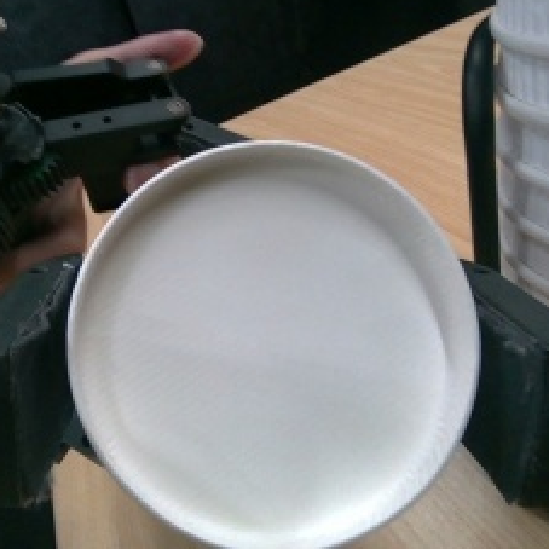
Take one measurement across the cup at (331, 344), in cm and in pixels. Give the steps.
Real size ≈ 5.6 cm
Opposite edges: (68, 344), (477, 344)
Size in pixels = 477 − 68 = 409 px
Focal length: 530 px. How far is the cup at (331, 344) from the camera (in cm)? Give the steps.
Distance from the camera = focal length × real size / size in pixels = 530 × 5.6 / 409 = 7.3 cm
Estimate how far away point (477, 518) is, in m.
0.159
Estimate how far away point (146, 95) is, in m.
0.177
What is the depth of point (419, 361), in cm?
7.4
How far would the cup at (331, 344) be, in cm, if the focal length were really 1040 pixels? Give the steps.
Distance from the camera = focal length × real size / size in pixels = 1040 × 5.6 / 409 = 14.2 cm
